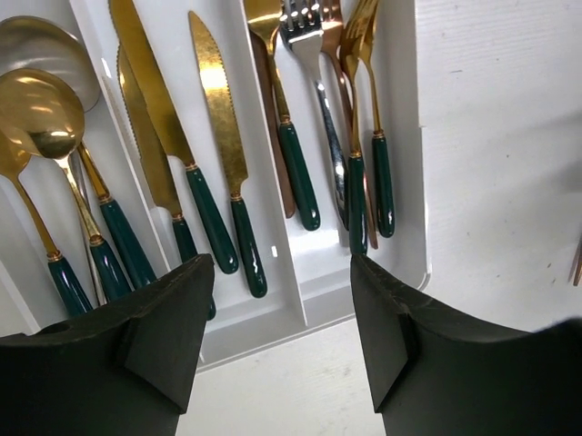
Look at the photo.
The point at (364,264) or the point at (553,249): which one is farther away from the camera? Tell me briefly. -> The point at (553,249) is more distant.
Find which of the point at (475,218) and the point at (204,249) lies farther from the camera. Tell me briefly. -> The more distant is the point at (475,218).
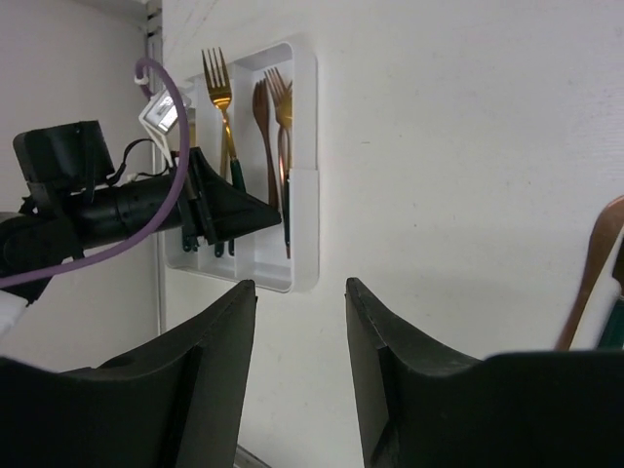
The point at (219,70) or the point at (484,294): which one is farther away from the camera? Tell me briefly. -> The point at (219,70) is more distant.
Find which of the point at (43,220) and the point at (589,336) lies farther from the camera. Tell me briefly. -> The more distant is the point at (43,220).
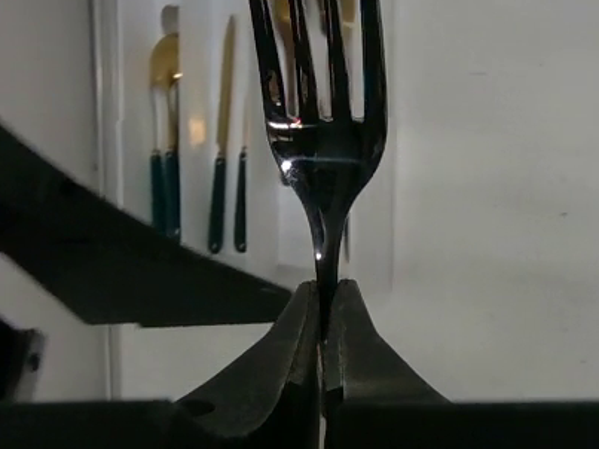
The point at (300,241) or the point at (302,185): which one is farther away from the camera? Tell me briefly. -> The point at (300,241) is more distant.
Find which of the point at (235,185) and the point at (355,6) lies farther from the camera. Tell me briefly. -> The more distant is the point at (235,185).
